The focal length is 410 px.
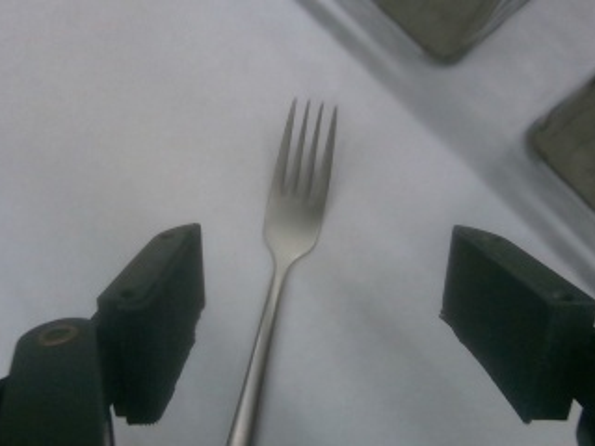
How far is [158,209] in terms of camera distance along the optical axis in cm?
17.5

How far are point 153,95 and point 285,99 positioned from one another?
6.1 centimetres

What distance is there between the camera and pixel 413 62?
0.598ft

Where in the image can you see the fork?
(298,210)

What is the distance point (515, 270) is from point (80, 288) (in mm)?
165

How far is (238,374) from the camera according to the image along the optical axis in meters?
0.164

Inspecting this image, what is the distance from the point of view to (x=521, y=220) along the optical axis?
0.558ft

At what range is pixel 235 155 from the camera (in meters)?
0.178

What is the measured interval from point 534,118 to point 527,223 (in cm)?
4.7

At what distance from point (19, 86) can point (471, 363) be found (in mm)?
235

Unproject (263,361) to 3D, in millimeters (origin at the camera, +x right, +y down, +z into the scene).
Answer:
(-14, 56, 161)

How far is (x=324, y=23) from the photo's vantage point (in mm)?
187

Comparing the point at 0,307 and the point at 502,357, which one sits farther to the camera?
the point at 0,307

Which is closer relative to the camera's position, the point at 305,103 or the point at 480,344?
the point at 480,344

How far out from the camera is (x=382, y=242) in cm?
17.1

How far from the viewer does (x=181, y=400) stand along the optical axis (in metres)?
0.163

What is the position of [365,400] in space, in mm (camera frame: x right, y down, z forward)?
(27, 71, 161)
